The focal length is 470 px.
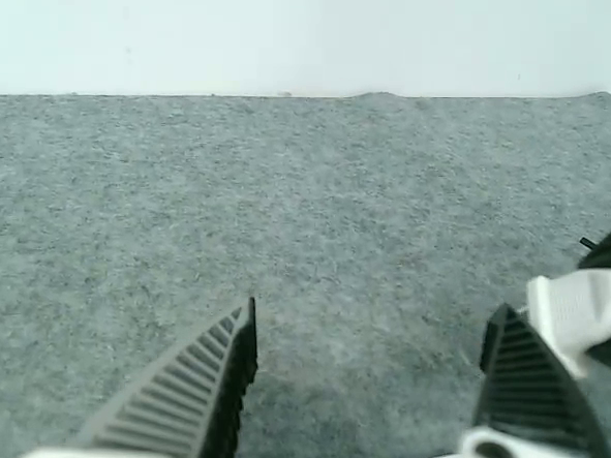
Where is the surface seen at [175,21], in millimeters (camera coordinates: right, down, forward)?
(-115, -183, 412)

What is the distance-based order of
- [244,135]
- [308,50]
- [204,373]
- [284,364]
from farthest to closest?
[308,50] > [244,135] > [284,364] > [204,373]

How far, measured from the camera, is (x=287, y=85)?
490mm

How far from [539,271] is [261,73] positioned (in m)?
0.31

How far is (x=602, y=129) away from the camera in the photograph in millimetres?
579

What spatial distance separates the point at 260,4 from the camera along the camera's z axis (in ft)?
1.39

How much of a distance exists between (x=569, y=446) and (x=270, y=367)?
0.18m

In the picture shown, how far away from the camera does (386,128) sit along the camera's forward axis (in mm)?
481

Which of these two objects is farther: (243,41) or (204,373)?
(243,41)

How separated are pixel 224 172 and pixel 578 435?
0.33 meters

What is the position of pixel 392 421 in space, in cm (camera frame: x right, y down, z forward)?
(4.4, 9.7, 23.6)

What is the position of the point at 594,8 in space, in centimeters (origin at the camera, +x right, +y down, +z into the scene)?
(32.6, -24.8, 52.5)

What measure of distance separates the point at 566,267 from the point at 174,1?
38.8 cm

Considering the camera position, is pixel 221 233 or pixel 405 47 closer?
pixel 221 233

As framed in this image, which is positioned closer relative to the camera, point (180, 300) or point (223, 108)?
point (180, 300)

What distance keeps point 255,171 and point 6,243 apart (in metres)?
0.18

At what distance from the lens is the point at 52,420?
0.679 feet

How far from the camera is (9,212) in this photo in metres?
0.30

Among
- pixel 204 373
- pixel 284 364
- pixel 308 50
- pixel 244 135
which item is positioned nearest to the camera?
pixel 204 373

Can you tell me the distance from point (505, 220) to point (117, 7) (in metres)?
0.37

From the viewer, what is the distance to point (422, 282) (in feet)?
1.05

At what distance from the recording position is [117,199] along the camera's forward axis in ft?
1.07

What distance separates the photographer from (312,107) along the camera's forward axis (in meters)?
0.49
